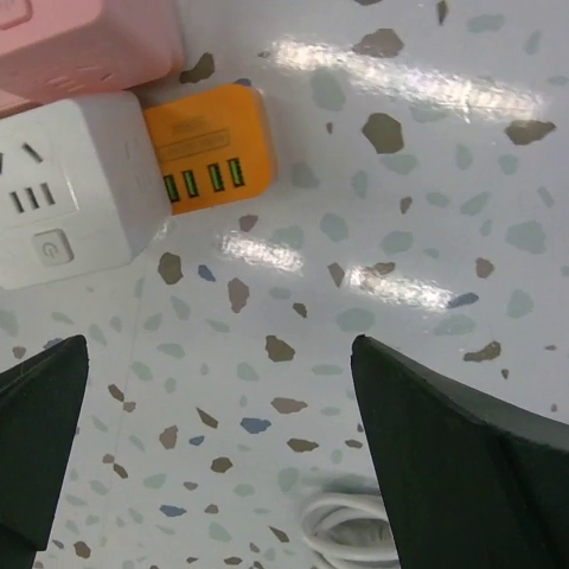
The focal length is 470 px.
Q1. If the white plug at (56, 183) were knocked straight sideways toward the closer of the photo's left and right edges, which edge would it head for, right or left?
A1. left

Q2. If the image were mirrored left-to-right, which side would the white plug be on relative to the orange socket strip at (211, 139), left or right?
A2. right

